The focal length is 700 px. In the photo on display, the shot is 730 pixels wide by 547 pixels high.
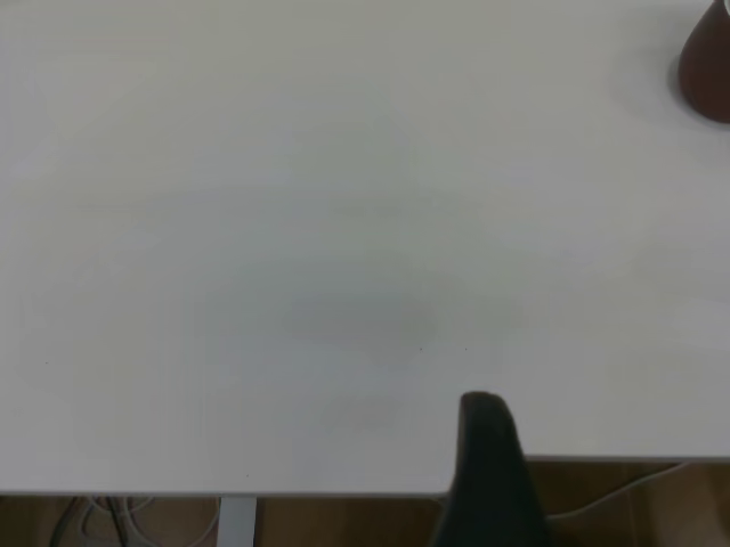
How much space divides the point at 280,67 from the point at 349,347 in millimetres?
258

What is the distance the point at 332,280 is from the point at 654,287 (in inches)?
9.14

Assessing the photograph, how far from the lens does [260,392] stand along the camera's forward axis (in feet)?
1.549

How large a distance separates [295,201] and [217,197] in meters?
0.060

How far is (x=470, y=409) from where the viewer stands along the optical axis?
118 mm

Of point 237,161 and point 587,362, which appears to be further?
point 237,161

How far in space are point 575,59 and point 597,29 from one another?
4.2cm

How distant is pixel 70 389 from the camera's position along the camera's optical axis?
0.472 metres

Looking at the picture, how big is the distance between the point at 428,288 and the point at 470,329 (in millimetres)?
43

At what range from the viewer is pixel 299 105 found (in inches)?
22.69

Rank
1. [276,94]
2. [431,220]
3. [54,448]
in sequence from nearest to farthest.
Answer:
1. [54,448]
2. [431,220]
3. [276,94]

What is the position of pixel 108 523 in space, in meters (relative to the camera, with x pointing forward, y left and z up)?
(1.110, 0.415, -0.382)

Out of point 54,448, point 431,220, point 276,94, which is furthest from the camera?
point 276,94

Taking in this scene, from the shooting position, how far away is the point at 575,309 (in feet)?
1.641

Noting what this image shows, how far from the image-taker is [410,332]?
19.35 inches

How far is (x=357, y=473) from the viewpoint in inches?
17.72

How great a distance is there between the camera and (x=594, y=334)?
1.614 ft

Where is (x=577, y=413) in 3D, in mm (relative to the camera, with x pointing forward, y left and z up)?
(468, -136, -88)

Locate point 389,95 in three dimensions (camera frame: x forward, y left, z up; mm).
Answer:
(582, -14, 156)

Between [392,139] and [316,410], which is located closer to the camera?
[316,410]

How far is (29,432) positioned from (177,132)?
251 mm

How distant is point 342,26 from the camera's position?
61.3cm
